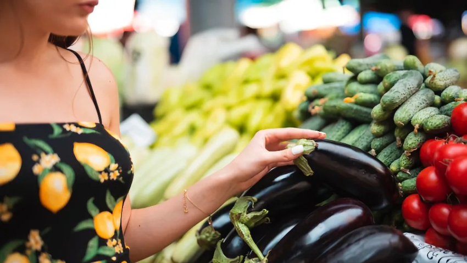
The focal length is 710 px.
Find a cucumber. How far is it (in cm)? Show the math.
Pixel: (402, 90)
Edge pixels: (383, 108), (420, 73)
Size in pixels = √((420 − 383)² + (108 − 73)²) = 51 px
Physical size ≈ 9.7 cm
Depth = focal length × physical size / size in pixels = 710 × 9.7 / 51 = 135.0 cm
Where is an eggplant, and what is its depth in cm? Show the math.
Pixel: (353, 173)
Edge pixels: (312, 150), (396, 199)
Size in pixels = √((396 − 312)² + (199 − 150)²) = 97 px
Physical size ≈ 17.0 cm
Depth = focal length × physical size / size in pixels = 710 × 17.0 / 97 = 124.4 cm
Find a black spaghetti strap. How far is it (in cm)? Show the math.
Pixel: (88, 84)
Edge pixels: (73, 50), (101, 123)
Size in pixels = √((101 − 73)² + (123 − 50)²) = 78 px
Physical size ≈ 14.2 cm
Depth = focal length × physical size / size in pixels = 710 × 14.2 / 78 = 129.3 cm
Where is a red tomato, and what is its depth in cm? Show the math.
Pixel: (416, 212)
Edge pixels: (408, 196), (423, 229)
Size in pixels = √((423 − 408)² + (229 − 196)²) = 36 px
Physical size ≈ 6.4 cm
Depth = focal length × physical size / size in pixels = 710 × 6.4 / 36 = 126.2 cm
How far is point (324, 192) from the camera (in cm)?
130.6
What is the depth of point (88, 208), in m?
1.16
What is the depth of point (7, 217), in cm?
109.9
